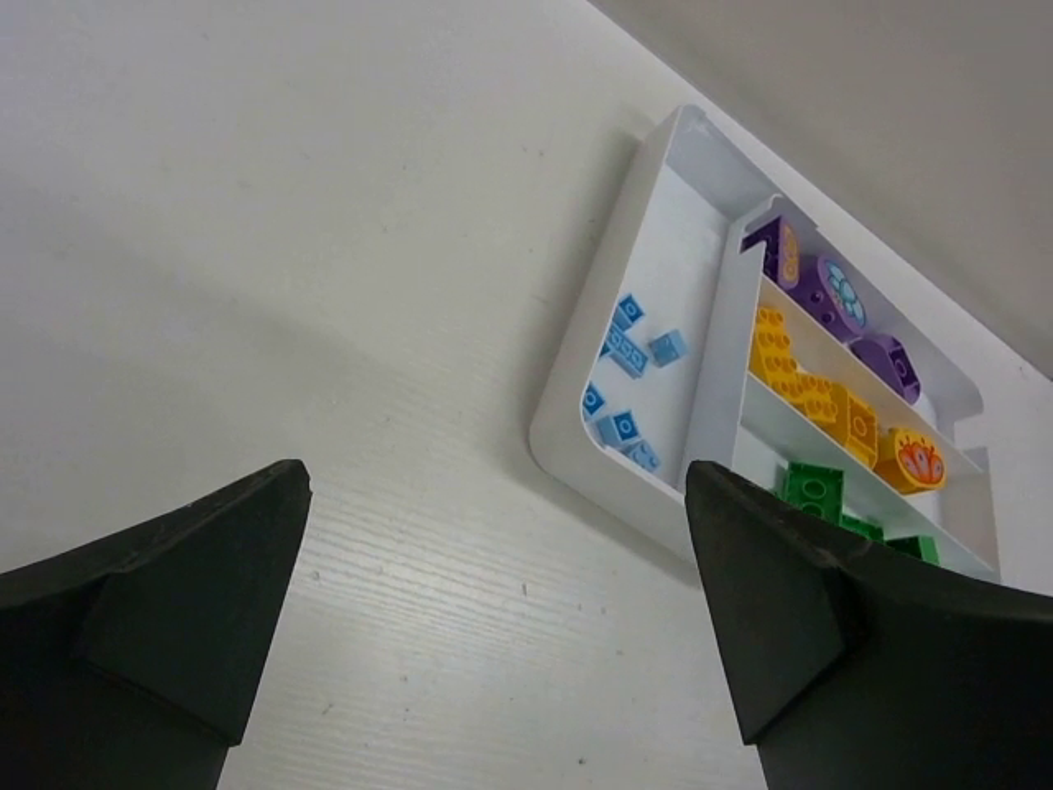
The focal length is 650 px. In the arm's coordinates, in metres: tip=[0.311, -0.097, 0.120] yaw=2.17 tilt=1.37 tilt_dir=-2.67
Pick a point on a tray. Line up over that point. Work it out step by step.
Tray: at (573, 432)
Where the gripper would land: (349, 562)
Error right in the image ≈ 0.078 m
Error up in the image ≈ 0.056 m
Image right, in the arm's axes = (cos(yaw), sin(yaw)) = (cos(2.17), sin(2.17)) = (-0.564, 0.826)
Image up, in the arm's axes = (-sin(yaw), cos(yaw)) = (-0.826, -0.564)
Move = error right × image right + error up × image up = 0.078 × (-0.564, 0.826) + 0.056 × (-0.826, -0.564) = (-0.090, 0.033) m
Goal = tip + move = (0.311, -0.097) + (-0.090, 0.033) = (0.221, -0.064) m
Length of the move = √((-0.090)² + 0.033²) = 0.096 m
Lined up before the move (within 0.02 m)? 0.096 ≥ 0.02, so no
